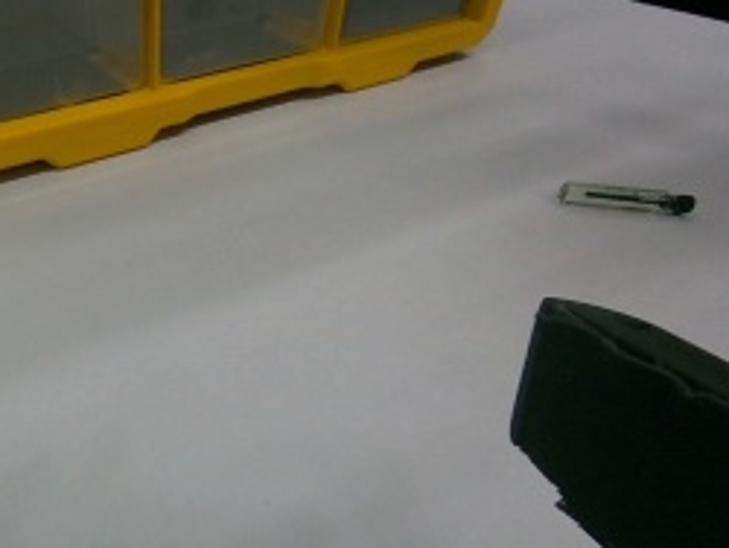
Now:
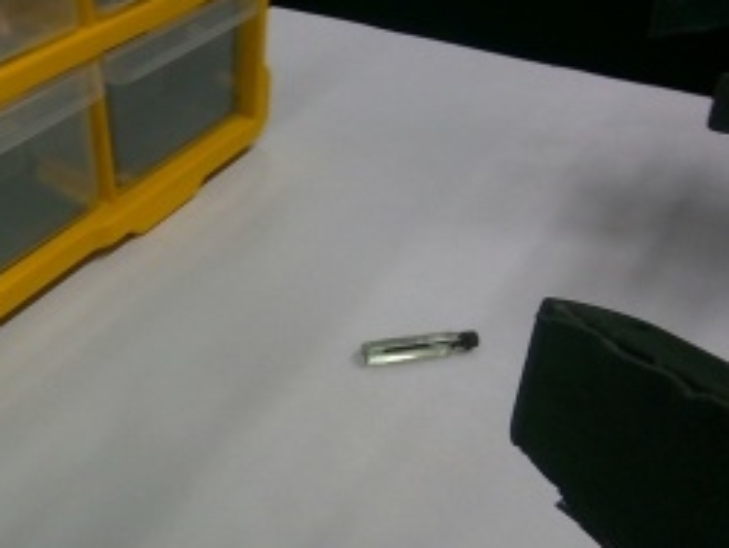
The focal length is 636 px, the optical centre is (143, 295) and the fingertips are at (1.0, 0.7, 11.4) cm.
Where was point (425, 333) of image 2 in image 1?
[635, 187]
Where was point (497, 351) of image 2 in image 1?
[712, 218]
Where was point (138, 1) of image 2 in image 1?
out of view
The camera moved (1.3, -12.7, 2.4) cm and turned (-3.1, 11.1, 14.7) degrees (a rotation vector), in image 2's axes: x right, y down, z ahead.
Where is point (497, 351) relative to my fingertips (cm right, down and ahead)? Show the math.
In image 1: (712, 218)
Lens distortion: small
With the camera's turn undone = (712, 218) rotated by (3.1, -11.1, -14.7) degrees = (492, 84)
Shift in y = 84 − 351 = -267 px
Pixels from centre = 84 − 295 = -211 px
Depth = (focal length × move down − pixels from centre × move ahead) ÷ shift = (636 × (-12.7) − (-211) × 2.4) ÷ (-267) = (-8077.2 − (-506.4)) ÷ (-267) = -7570.8 ÷ (-267) = 28.4 cm
Right of the camera ≈ 16.0 cm
Down from the camera ≈ 2.5 cm
From the fingertips = (right, down, depth) − fingertips = (16.0, 2.5, 28.4) − (1.0, 0.7, 11.4) = (15.0, 1.8, 17.0) cm
Between the fingers? no
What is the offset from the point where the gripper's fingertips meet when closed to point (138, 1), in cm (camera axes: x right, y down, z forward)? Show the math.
In image 1: out of view, so can't triangulate
Depth ≈ 29.9 cm
Right of the camera = (x − centre x) × depth ÷ focal length = (138 − 143) × 29.9 ÷ 636 = -0.2 cm
Down from the camera = (y − centre y) × depth ÷ focal length = (1 − 295) × 29.9 ÷ 636 = -13.8 cm
From the fingertips = (right, down, depth) − fingertips = (-0.2, -13.8, 29.9) − (1.0, 0.7, 11.4) = (-1.2, -14.5, 18.5) cm
Between the fingers? no
